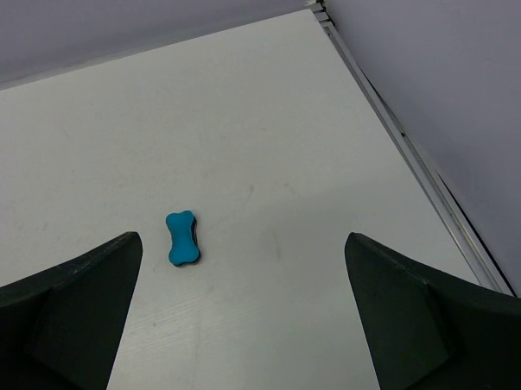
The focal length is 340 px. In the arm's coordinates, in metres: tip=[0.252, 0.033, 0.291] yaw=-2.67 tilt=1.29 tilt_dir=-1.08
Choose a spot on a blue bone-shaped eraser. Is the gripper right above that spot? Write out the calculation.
Blue bone-shaped eraser: pixel (181, 223)
Spot straight below the gripper: (256, 304)
Gap right in the image ≈ -0.097 m
Gap up in the image ≈ 0.101 m
Image right, in the arm's axes = (cos(yaw), sin(yaw)) = (cos(-2.67), sin(-2.67)) = (-0.891, -0.454)
Image up, in the arm's axes = (-sin(yaw), cos(yaw)) = (0.454, -0.891)
Move = gap right × image right + gap up × image up = -0.097 × (-0.891, -0.454) + 0.101 × (0.454, -0.891) = (0.132, -0.046) m
Target = tip + move = (0.252, 0.033) + (0.132, -0.046) = (0.384, -0.013) m
Length of the move = √(0.132² + (-0.046)²) = 0.140 m
Lined up (within 0.02 m)? 0.140 ≥ 0.02, so no
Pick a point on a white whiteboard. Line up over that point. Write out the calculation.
White whiteboard: pixel (245, 126)
Spot straight below the gripper: (256, 304)
Gap right in the image ≈ -0.013 m
Gap up in the image ≈ 0.269 m
Image right, in the arm's axes = (cos(yaw), sin(yaw)) = (cos(-2.67), sin(-2.67)) = (-0.891, -0.454)
Image up, in the arm's axes = (-sin(yaw), cos(yaw)) = (0.454, -0.891)
Move = gap right × image right + gap up × image up = -0.013 × (-0.891, -0.454) + 0.269 × (0.454, -0.891) = (0.134, -0.234) m
Target = tip + move = (0.252, 0.033) + (0.134, -0.234) = (0.386, -0.201) m
Length of the move = √(0.134² + (-0.234)²) = 0.270 m
Already lined up (within 0.02 m)? 0.270 ≥ 0.02, so no
